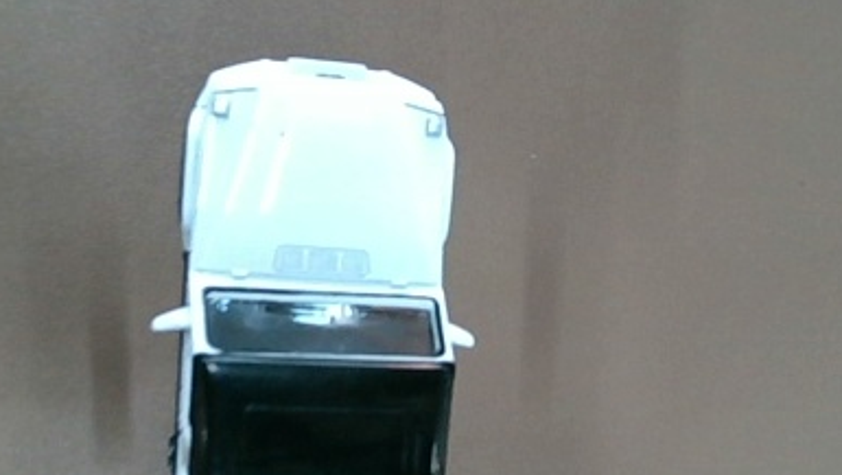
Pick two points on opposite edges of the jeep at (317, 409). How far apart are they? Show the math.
Actual size ≈ 4.5 cm
Edges: (178, 409), (449, 409)
Apparent size = 449 - 178 = 271 px
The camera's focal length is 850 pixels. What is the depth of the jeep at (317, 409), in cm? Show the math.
Distance = focal length * actual size / apparent size = 850 * 4.5 / 271 = 14.1 cm
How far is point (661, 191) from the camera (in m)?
0.20
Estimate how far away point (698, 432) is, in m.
0.20
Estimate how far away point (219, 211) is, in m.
0.15
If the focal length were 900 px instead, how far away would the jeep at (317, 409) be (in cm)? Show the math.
Distance = focal length * actual size / apparent size = 900 * 4.5 / 271 = 14.9 cm
